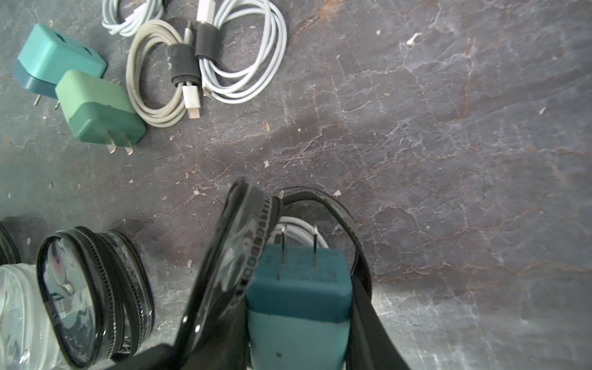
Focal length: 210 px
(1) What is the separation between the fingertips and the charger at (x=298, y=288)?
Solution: 2.3 cm.
